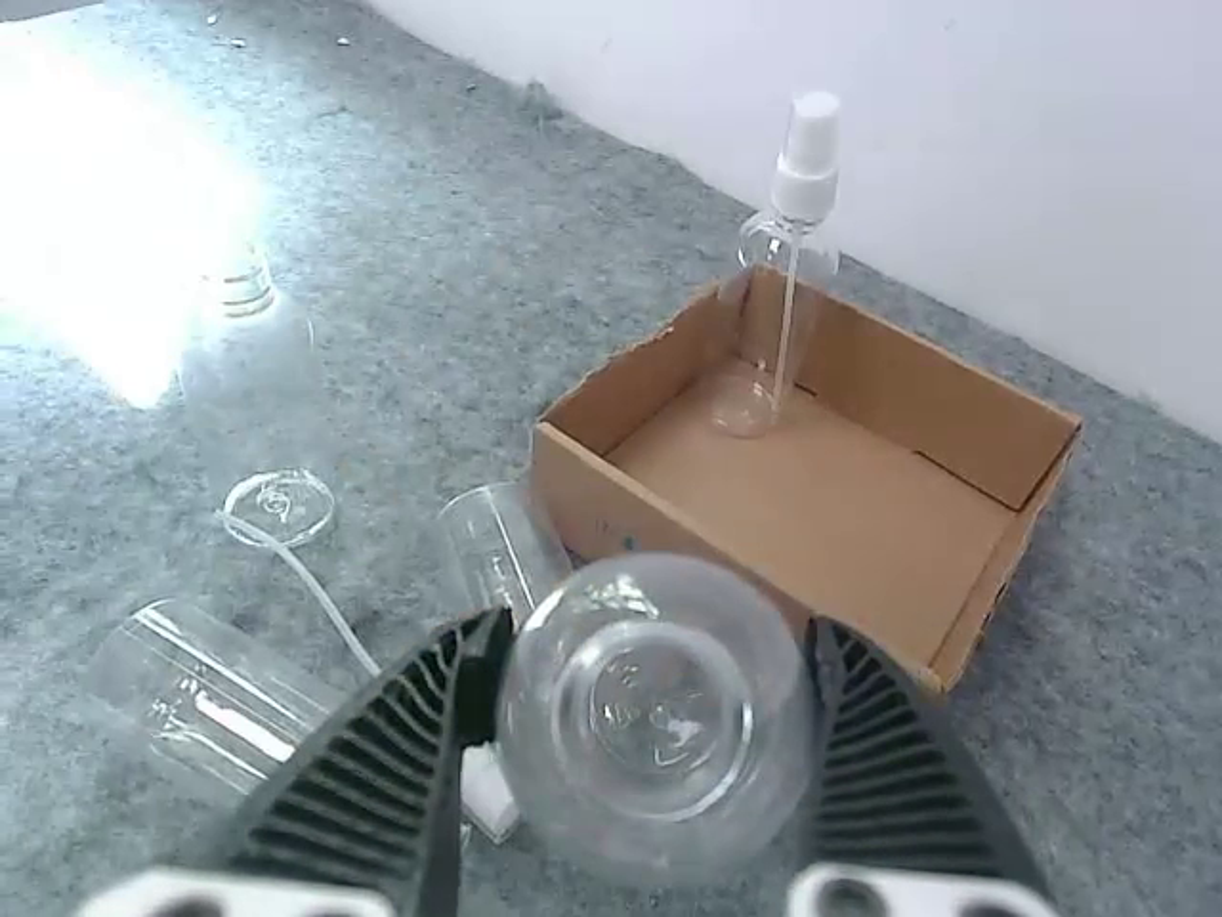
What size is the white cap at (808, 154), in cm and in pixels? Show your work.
Real size: about 4.3 cm
Edge pixels: (800, 218), (816, 93)
Apparent size = sqrt((816 - 800)^2 + (218 - 93)^2) = 126 px
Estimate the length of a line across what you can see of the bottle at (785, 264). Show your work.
Real size: about 3.8 cm
Edge pixels: (739, 257), (835, 273)
Apparent size = sqrt((835 - 739)^2 + (273 - 257)^2) = 97 px
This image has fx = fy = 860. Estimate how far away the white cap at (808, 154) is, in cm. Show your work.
Distance = focal length * real size / apparent size = 860 * 4.3 / 126 = 29.3 cm
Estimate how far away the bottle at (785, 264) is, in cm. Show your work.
Distance = focal length * real size / apparent size = 860 * 3.8 / 97 = 33.7 cm
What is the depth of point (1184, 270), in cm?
41.1
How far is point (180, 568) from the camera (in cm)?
30.5
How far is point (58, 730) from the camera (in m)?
0.261
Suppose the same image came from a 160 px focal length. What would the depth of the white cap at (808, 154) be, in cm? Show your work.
Distance = focal length * real size / apparent size = 160 * 4.3 / 126 = 5.5 cm
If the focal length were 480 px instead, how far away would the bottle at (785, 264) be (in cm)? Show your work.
Distance = focal length * real size / apparent size = 480 * 3.8 / 97 = 18.8 cm
